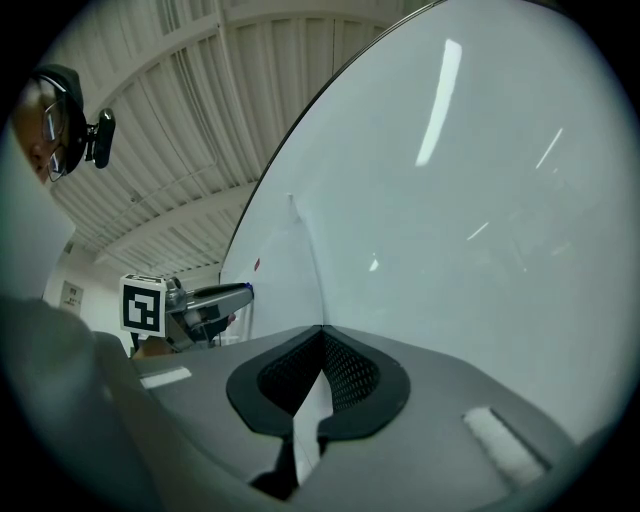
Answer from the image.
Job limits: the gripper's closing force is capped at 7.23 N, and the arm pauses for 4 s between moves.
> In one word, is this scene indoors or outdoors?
Indoors
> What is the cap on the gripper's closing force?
The gripper's closing force is capped at 7.23 N.
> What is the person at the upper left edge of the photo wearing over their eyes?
A pair of glasses
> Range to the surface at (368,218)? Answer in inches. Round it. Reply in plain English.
Approximately 4 in.
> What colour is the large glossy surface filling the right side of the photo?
The large glossy surface is white.
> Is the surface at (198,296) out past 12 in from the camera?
No
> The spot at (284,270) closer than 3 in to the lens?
No
